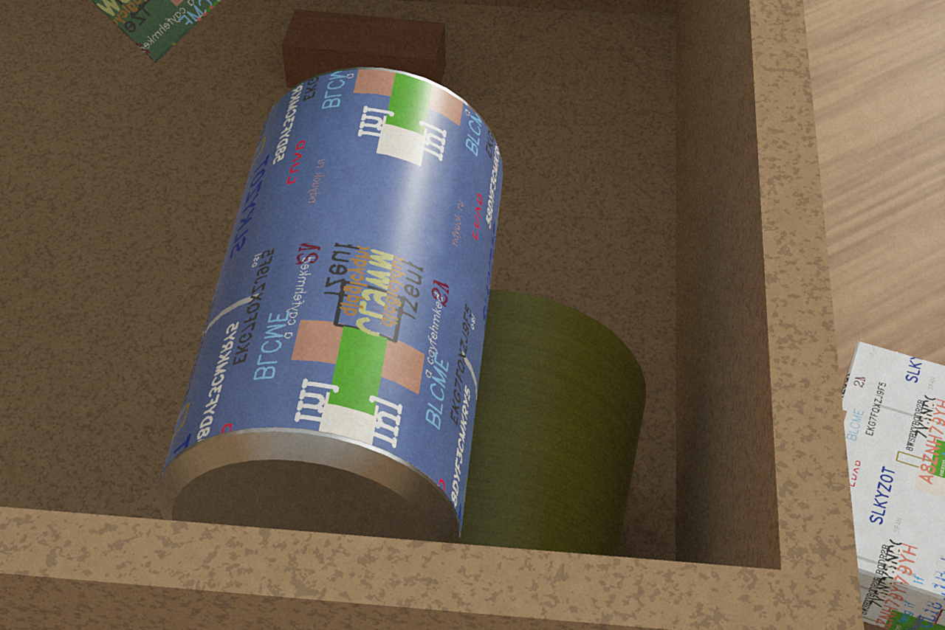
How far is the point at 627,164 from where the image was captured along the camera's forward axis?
54.4 centimetres

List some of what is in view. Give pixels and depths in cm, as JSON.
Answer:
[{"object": "can", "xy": [346, 319], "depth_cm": 29.8}]

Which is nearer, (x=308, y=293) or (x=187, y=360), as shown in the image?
(x=308, y=293)

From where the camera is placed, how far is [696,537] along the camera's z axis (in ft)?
1.221

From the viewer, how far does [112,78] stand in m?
0.579

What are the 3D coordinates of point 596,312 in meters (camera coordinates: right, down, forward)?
(0.044, -0.001, 0.494)

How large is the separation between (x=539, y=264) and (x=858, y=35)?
0.197m

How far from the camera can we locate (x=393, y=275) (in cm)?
30.9

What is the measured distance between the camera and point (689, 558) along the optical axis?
1.272 ft

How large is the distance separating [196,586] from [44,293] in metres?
0.293

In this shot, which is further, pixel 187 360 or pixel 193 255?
pixel 193 255

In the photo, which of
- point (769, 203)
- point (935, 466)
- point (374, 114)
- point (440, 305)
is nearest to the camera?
point (769, 203)

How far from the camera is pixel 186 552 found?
0.237 metres

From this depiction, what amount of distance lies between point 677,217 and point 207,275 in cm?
17.4

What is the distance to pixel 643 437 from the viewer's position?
458 mm

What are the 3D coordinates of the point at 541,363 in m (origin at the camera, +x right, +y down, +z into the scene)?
(0.018, 0.013, 0.370)

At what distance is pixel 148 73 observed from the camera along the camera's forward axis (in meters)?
0.581

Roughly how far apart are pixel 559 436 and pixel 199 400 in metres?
0.105
